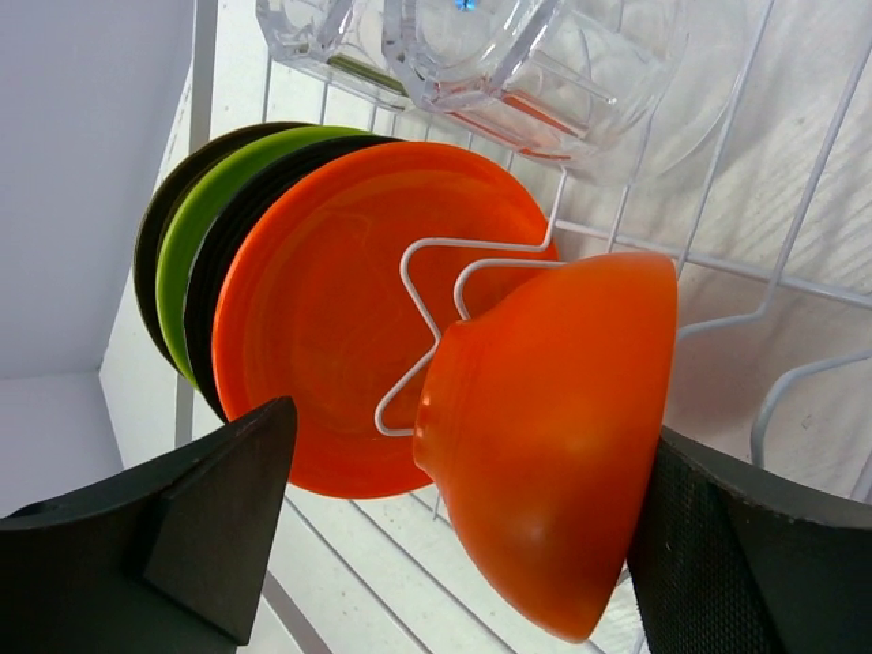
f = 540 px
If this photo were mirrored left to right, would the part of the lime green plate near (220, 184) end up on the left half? No.
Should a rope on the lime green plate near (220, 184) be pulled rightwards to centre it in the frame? Yes.
